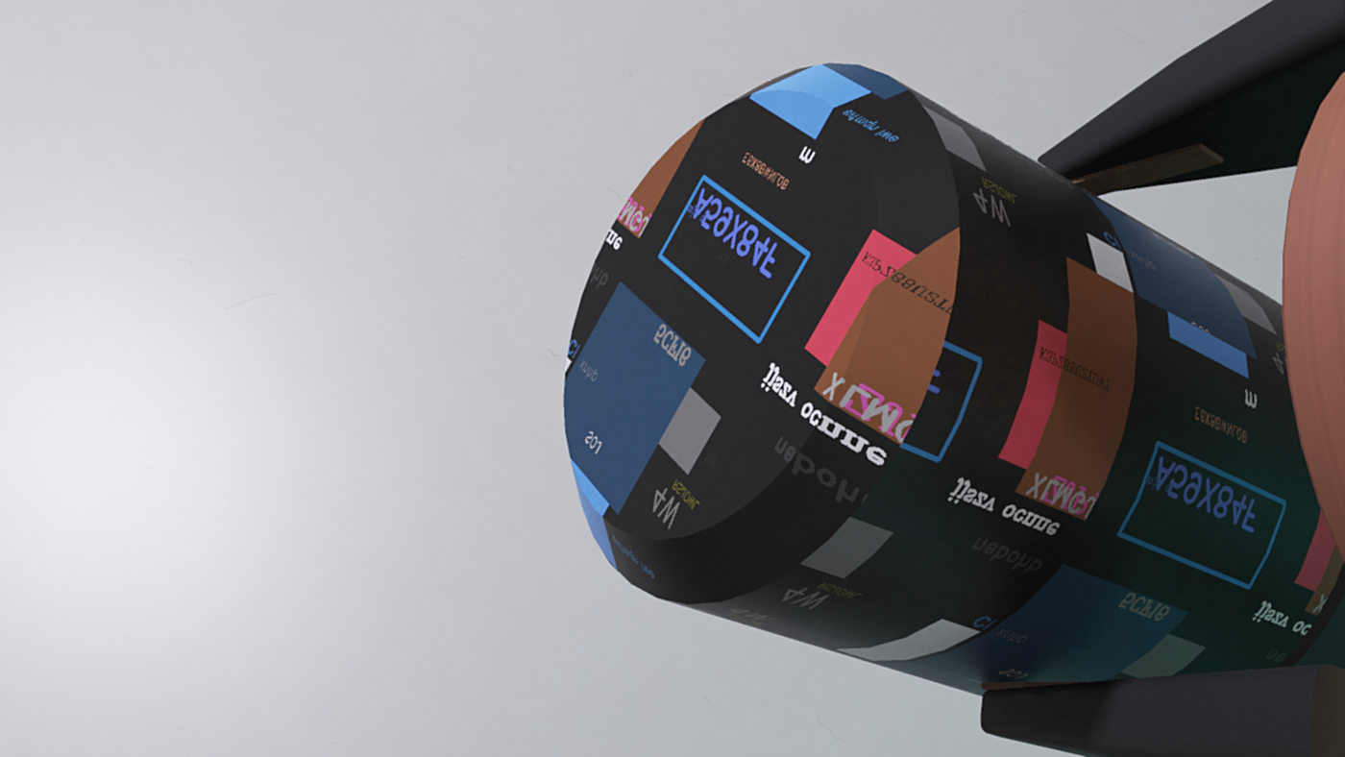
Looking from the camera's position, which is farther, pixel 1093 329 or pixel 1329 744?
pixel 1093 329

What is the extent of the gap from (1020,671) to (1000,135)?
0.960 meters

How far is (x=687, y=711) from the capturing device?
0.991m

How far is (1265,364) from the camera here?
0.218 metres

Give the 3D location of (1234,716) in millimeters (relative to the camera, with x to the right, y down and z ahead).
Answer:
(57, 34, 178)

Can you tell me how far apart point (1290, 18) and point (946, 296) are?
0.056m

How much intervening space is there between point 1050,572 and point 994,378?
2.8 centimetres

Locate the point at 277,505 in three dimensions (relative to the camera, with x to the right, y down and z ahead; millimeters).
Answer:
(-233, 75, 1033)

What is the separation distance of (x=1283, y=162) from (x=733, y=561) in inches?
3.53

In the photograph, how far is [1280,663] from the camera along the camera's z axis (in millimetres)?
227

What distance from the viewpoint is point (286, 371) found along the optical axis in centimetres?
106.6

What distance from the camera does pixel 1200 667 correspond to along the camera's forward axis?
22.2cm

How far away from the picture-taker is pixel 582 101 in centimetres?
114.4

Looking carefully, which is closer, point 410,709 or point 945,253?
point 945,253

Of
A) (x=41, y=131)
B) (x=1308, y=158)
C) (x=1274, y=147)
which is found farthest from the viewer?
(x=41, y=131)

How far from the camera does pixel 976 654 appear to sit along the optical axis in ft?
0.690

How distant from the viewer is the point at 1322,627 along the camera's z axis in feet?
0.760

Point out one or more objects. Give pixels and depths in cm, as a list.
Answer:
- jar [939, 406]: 18.1 cm
